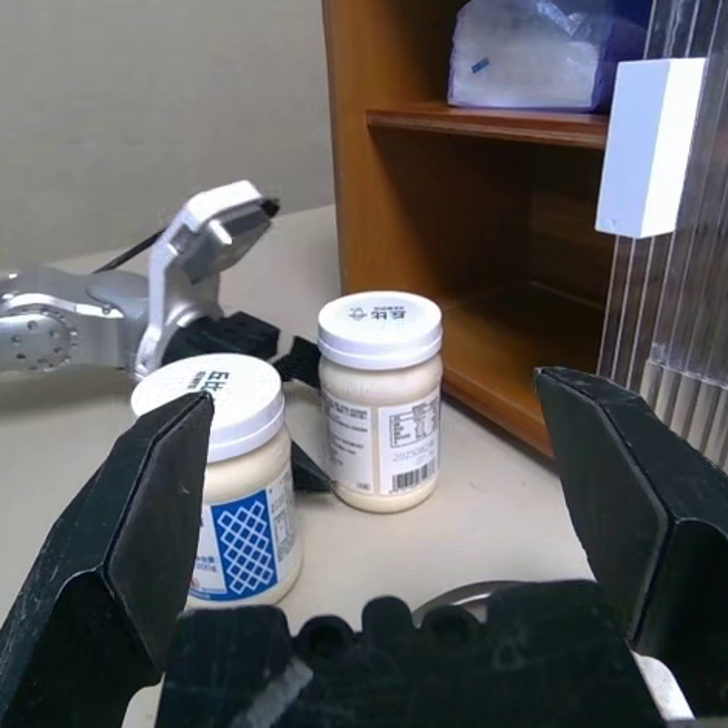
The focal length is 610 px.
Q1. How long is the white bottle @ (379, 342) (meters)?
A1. about 0.097 m

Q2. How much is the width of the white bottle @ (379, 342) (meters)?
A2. about 0.051 m

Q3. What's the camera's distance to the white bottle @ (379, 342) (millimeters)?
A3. about 242 mm

